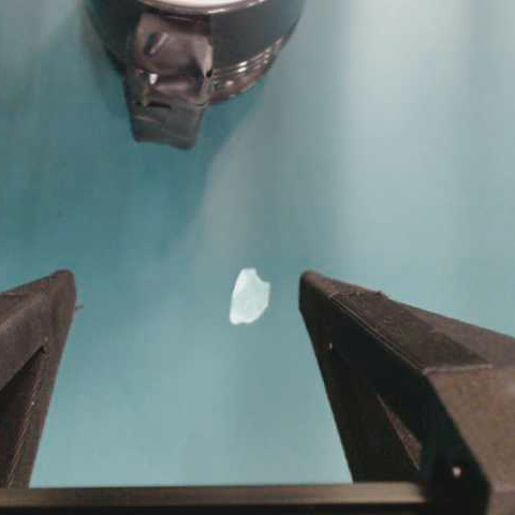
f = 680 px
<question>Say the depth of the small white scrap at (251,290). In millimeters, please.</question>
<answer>Estimated at 227 millimeters.</answer>
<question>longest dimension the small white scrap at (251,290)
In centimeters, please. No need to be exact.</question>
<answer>About 2 centimeters, I think.</answer>
